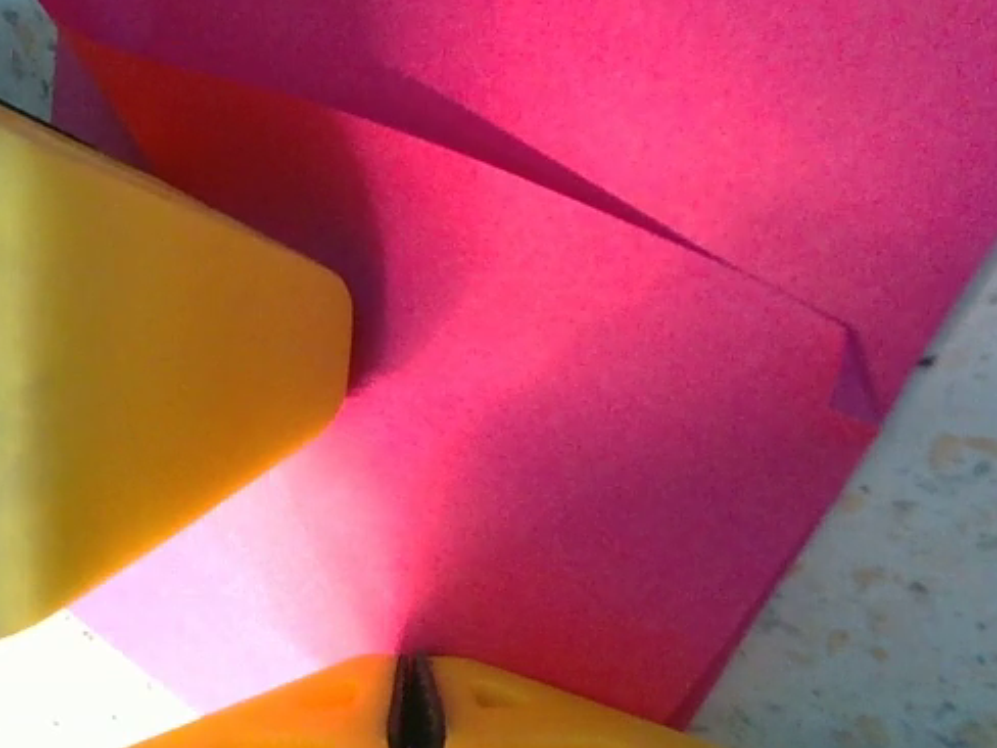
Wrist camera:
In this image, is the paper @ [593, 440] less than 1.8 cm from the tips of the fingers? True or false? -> False.
